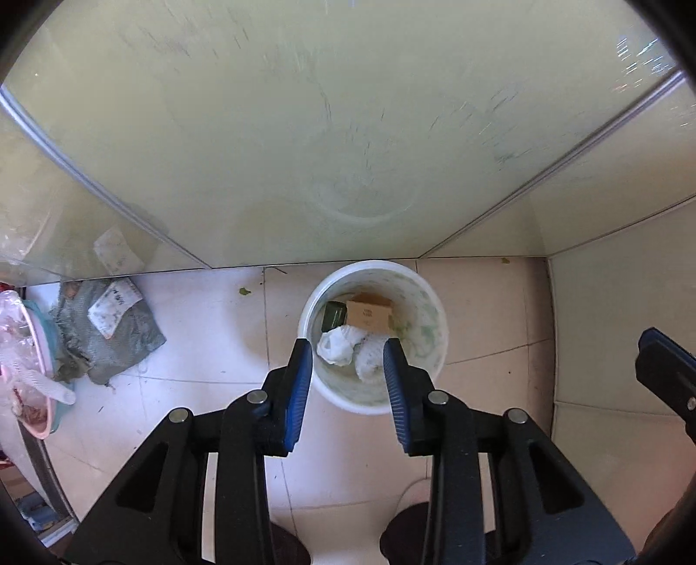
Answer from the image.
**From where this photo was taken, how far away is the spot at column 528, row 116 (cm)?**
11.6 cm

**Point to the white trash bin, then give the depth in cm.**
column 437, row 343, 31.7 cm

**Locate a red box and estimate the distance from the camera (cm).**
no red box in view

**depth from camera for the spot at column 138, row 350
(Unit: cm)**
35.1 cm

